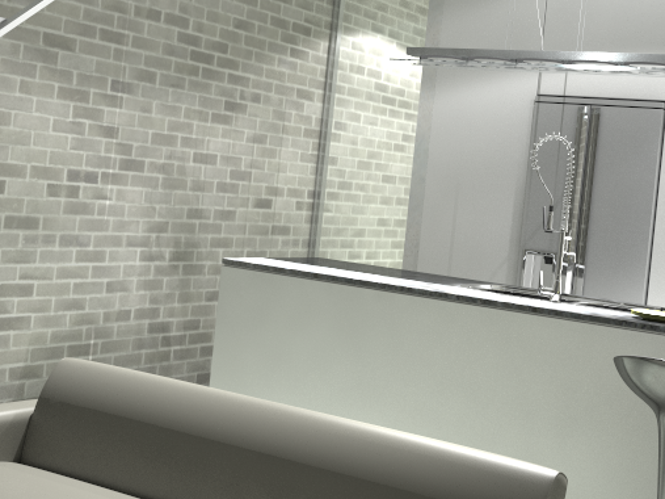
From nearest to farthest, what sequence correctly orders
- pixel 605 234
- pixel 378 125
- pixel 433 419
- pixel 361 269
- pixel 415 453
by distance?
pixel 415 453, pixel 433 419, pixel 361 269, pixel 605 234, pixel 378 125

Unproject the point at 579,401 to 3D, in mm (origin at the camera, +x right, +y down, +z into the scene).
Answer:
(986, 604, 4736)

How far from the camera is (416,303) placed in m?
5.11

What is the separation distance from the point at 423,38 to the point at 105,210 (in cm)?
267

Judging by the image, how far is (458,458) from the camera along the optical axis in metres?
3.22

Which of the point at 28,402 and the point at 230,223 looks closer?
the point at 28,402

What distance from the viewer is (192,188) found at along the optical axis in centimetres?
716

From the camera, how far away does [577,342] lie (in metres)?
4.74

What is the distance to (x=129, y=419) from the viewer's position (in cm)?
373

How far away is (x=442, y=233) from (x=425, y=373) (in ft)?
7.11

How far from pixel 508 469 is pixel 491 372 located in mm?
1791

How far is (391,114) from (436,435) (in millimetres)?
3455

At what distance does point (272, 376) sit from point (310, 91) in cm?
318

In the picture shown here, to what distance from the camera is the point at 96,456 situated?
12.3ft

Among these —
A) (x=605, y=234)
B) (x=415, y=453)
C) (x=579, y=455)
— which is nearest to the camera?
(x=415, y=453)

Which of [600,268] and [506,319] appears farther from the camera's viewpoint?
[600,268]

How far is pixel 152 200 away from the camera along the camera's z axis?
6.85 m

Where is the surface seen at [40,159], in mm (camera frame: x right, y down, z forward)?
(-1530, -469, 6025)

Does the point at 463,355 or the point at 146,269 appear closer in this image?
the point at 463,355

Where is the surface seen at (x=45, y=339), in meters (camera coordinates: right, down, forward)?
(-1.54, 0.48, 6.23)

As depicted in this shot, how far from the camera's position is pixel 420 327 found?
510 centimetres

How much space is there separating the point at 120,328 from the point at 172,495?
3.27 m

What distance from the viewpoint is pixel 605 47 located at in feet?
21.7
